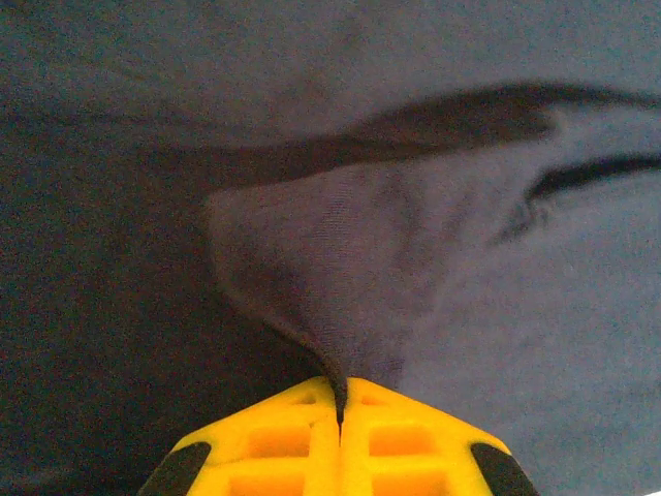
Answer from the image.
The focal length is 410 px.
(1) For this image, determine the depth of the point at x=84, y=423. Round it.
Solution: 0.12 meters
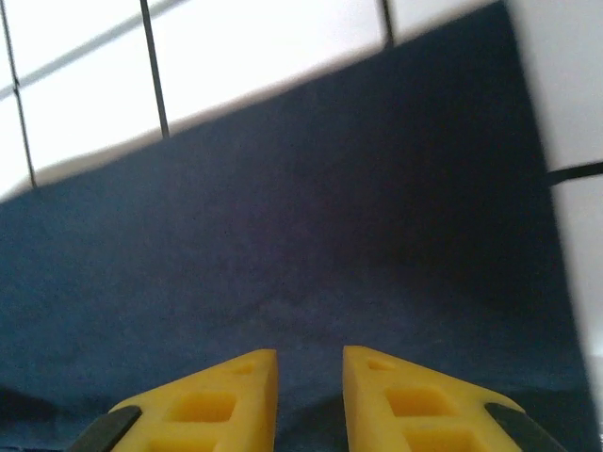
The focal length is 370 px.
(2) For this image, determine the depth of the point at x=273, y=194. Round it.
Solution: 0.14 meters
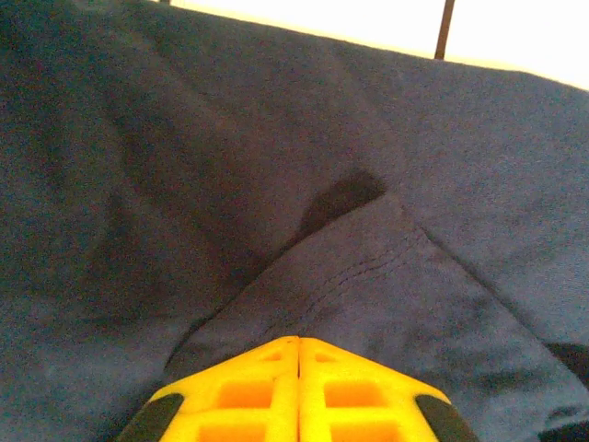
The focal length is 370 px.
(3) For this image, determine the depth of the point at x=432, y=272. Round it.
Solution: 0.13 meters
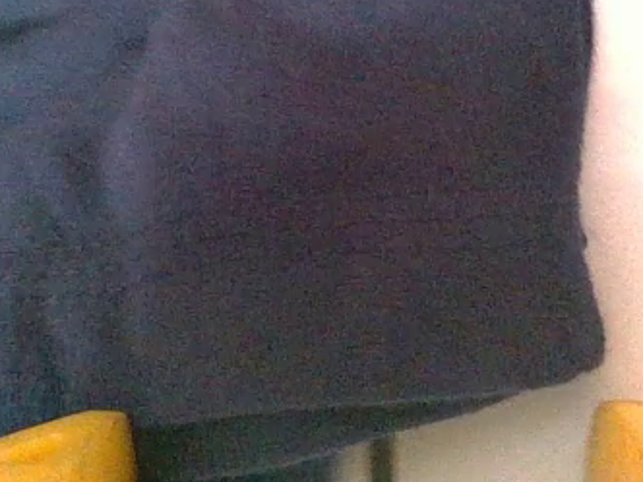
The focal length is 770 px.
(4) For this image, determine the depth of the point at x=581, y=148. Round it.
Solution: 0.10 meters
